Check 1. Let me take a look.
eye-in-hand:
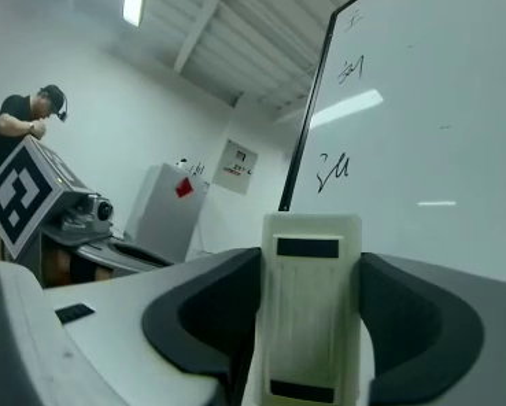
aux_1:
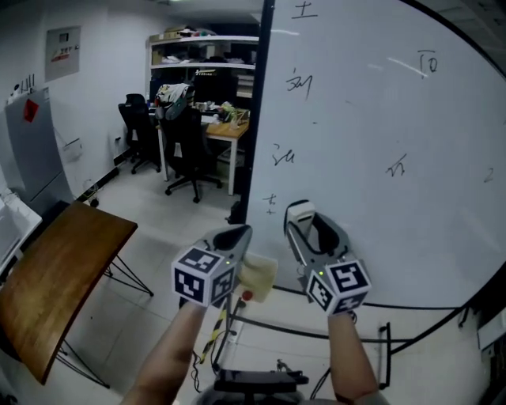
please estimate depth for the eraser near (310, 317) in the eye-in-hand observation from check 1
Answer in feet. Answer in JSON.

{"result_ft": 0.3}

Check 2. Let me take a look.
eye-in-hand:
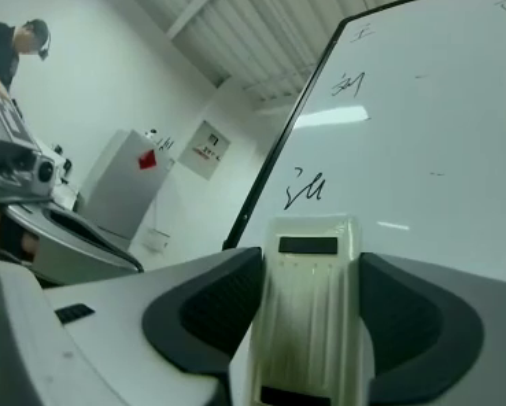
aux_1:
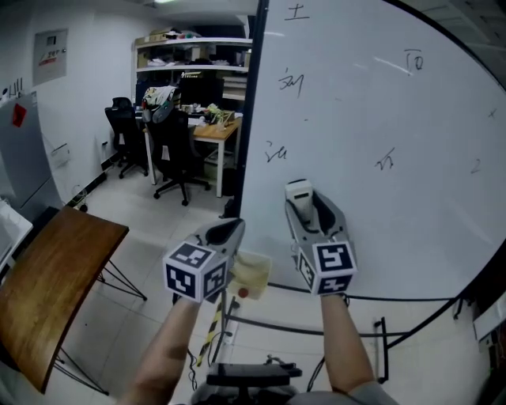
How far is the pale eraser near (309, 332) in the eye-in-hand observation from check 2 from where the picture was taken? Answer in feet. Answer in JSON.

{"result_ft": 0.3}

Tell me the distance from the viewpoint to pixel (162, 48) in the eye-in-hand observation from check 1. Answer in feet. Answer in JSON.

{"result_ft": 7.8}

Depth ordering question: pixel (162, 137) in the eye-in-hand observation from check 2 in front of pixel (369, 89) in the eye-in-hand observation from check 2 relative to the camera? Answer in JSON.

{"result": false}

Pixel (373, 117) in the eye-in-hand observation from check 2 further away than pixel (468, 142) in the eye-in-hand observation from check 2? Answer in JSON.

{"result": true}

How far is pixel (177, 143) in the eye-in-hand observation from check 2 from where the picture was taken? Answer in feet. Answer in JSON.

{"result_ft": 8.6}

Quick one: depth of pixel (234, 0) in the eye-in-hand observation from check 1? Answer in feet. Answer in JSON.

{"result_ft": 4.5}

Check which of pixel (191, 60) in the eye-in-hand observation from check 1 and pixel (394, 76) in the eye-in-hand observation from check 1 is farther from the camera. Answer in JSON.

{"result": "pixel (191, 60) in the eye-in-hand observation from check 1"}

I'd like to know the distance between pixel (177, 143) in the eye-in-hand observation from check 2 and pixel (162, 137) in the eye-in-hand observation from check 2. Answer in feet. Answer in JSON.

{"result_ft": 0.6}

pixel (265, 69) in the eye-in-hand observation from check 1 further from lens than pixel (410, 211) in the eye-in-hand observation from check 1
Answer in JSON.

{"result": true}

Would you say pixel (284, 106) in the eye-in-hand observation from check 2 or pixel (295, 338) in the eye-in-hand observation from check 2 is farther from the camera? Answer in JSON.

{"result": "pixel (284, 106) in the eye-in-hand observation from check 2"}

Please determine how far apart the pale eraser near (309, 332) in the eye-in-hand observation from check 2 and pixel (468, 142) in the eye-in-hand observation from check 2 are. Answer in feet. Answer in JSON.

{"result_ft": 0.5}

